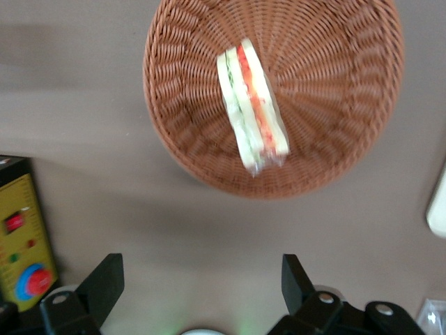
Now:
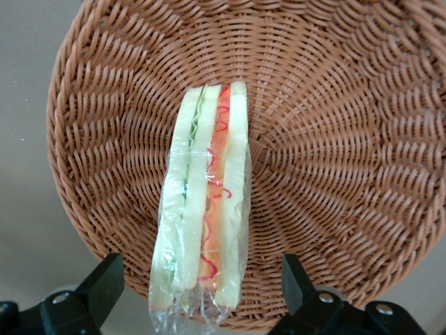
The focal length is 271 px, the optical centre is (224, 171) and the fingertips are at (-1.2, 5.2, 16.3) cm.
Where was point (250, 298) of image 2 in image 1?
[301, 170]
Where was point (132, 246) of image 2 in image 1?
[217, 169]
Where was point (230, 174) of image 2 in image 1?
[260, 91]
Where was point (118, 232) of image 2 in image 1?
[206, 163]
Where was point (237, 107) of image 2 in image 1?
[250, 54]
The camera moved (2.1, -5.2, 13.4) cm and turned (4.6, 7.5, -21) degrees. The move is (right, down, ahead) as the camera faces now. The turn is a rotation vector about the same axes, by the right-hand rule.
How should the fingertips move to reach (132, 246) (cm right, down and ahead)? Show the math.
In image 1: (217, 169)
Lens distortion: small
Without the rotation = (217, 169) rotated by (-4.6, -7.5, 21) degrees = (179, 182)
Shift in y = 182 - 246 = -64 px
Pixels from centre = 182 - 171 = 11 px
Depth = (focal length * move down - pixels from centre * move ahead) / shift = (271 * (-5.2) - 11 * 13.4) / (-64) = (-1409.2 - 147.4) / (-64) = -1556.6 / (-64) = 24.3 cm
Right of the camera = (x - centre x) * depth / focal length = (132 - 224) * 24.3 / 271 = -8.2 cm
Down from the camera = (y - centre y) * depth / focal length = (246 - 171) * 24.3 / 271 = 6.7 cm
Offset = (right, down, depth) - fingertips = (-8.2, 6.7, 24.3) - (-1.2, 5.2, 16.3) = (-7.0, 1.5, 8.0) cm
Between the fingers? no
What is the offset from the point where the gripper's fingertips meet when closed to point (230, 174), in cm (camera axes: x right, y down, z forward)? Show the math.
In image 1: (260, 91)
Lens distortion: small
Without the rotation = (260, 91) rotated by (-4.6, -7.5, 21) degrees = (246, 126)
Shift in y = 126 - 174 = -48 px
Pixels from centre = 126 - 171 = -45 px
Depth = (focal length * move down - pixels from centre * move ahead) / shift = (271 * (-5.2) - (-45) * 13.4) / (-48) = (-1409.2 - (-603)) / (-48) = -806.2 / (-48) = 16.8 cm
Right of the camera = (x - centre x) * depth / focal length = (230 - 224) * 16.8 / 271 = 0.4 cm
Down from the camera = (y - centre y) * depth / focal length = (174 - 171) * 16.8 / 271 = 0.2 cm
Offset = (right, down, depth) - fingertips = (0.4, 0.2, 16.8) - (-1.2, 5.2, 16.3) = (1.6, -5.0, 0.5) cm
Between the fingers? no
